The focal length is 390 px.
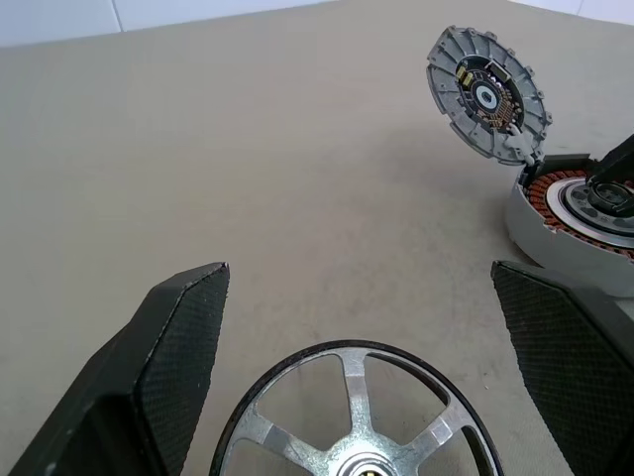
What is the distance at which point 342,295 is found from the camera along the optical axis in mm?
201

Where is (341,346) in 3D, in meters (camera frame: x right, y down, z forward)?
(0.008, 0.038, 0.140)

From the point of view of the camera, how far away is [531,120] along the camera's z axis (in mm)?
217

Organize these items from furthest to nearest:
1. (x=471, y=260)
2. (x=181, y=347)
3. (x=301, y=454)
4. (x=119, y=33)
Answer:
(x=119, y=33) > (x=471, y=260) > (x=301, y=454) > (x=181, y=347)

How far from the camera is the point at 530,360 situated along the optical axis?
0.279 feet

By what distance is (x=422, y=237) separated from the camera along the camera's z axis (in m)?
0.232

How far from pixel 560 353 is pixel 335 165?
223 millimetres

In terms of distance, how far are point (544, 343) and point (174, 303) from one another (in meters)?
0.073

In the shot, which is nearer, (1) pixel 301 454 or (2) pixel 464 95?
(1) pixel 301 454

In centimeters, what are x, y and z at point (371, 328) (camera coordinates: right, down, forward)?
(2.6, 4.2, 18.6)

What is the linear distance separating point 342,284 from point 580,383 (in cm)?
14.2

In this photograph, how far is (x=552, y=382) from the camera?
0.077 meters

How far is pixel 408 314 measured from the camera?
0.632 ft

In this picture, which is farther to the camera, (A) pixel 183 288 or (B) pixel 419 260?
(B) pixel 419 260

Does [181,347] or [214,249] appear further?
[214,249]

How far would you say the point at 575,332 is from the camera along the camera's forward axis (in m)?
0.069

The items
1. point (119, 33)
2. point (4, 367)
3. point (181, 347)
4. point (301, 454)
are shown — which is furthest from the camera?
point (119, 33)

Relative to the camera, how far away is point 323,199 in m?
0.254

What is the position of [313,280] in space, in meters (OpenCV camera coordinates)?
(-0.002, 0.021, 0.207)

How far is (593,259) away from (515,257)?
1.60 inches

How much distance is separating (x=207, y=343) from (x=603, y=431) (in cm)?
7.4

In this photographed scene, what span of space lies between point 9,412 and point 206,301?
0.127m

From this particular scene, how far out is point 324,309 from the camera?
0.194 meters
